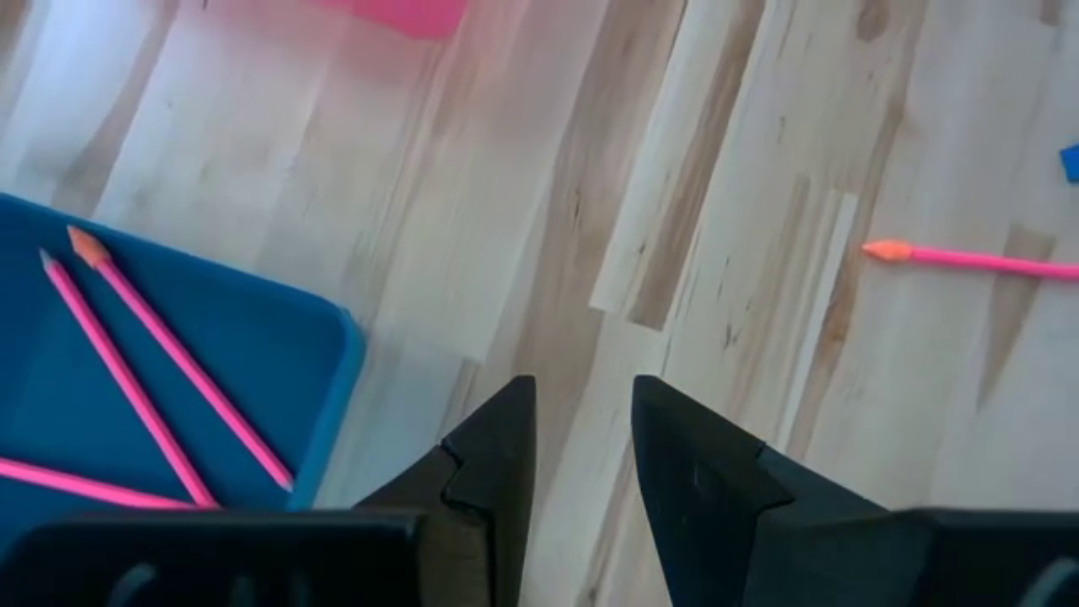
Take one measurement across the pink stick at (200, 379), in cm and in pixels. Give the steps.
Actual size: about 15.3 cm
Edge pixels: (101, 262), (290, 486)
Size in pixels = sqrt((290 - 101)^2 + (486 - 262)^2) = 293 px
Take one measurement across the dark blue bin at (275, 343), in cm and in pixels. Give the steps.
Actual size: about 12.4 cm
Edge pixels: (124, 485), (187, 256)
Size in pixels = sqrt((187 - 124)^2 + (485 - 256)^2) = 238 px
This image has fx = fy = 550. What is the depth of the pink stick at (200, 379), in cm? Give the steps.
Depth = focal length * actual size / size in pixels = 550 * 15.3 / 293 = 28.7 cm
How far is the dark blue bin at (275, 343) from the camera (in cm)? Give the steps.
Depth = focal length * actual size / size in pixels = 550 * 12.4 / 238 = 28.7 cm
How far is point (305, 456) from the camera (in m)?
0.288
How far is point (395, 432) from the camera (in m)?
0.295
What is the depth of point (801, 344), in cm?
31.2
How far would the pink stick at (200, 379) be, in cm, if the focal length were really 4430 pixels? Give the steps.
Depth = focal length * actual size / size in pixels = 4430 * 15.3 / 293 = 231.3 cm
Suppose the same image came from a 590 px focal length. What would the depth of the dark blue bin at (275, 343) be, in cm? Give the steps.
Depth = focal length * actual size / size in pixels = 590 * 12.4 / 238 = 30.7 cm
